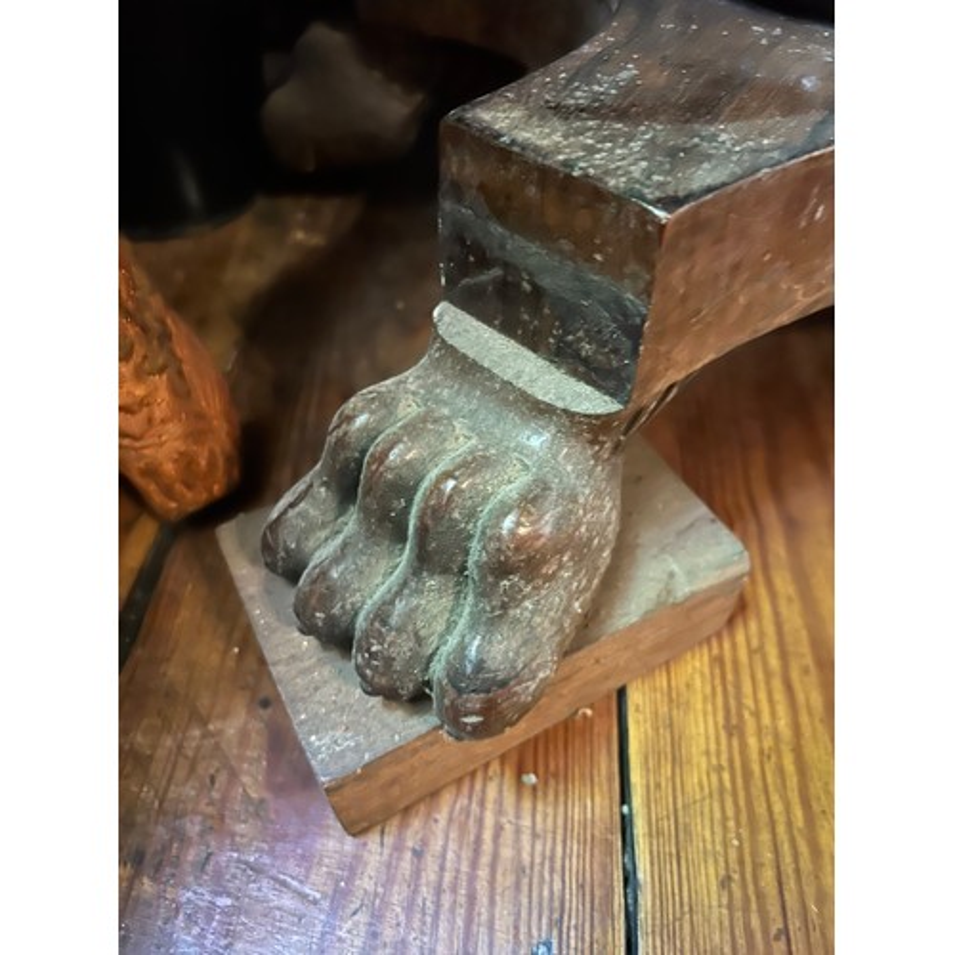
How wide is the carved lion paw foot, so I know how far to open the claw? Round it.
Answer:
Roughly 8 centimetres.
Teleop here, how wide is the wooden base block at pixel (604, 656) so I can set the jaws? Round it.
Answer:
Roughly 9 centimetres.
